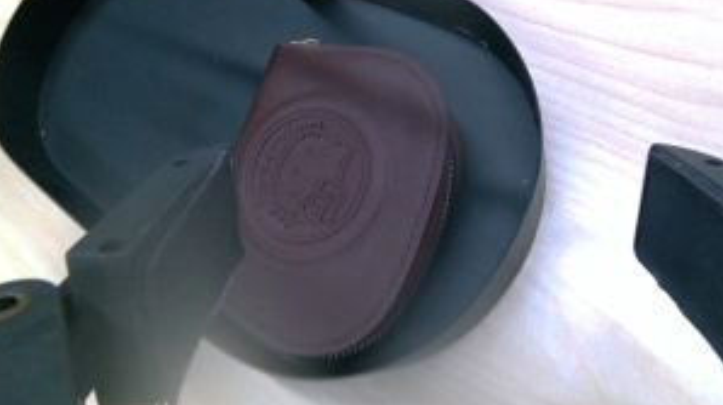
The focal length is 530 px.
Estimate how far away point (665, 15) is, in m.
0.197
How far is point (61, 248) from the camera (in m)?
0.249
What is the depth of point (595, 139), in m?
0.189
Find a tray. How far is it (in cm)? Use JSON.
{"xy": [32, 47], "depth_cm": 29.1}
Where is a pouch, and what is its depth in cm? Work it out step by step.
Location: (345, 190)
Edges: (333, 357), (353, 47)
Apparent span = sqrt((353 - 333)^2 + (357 - 47)^2) = 311 px
Real span: about 10.5 cm
Distance from the camera = focal length * real span / apparent span = 530 * 10.5 / 311 = 17.9 cm
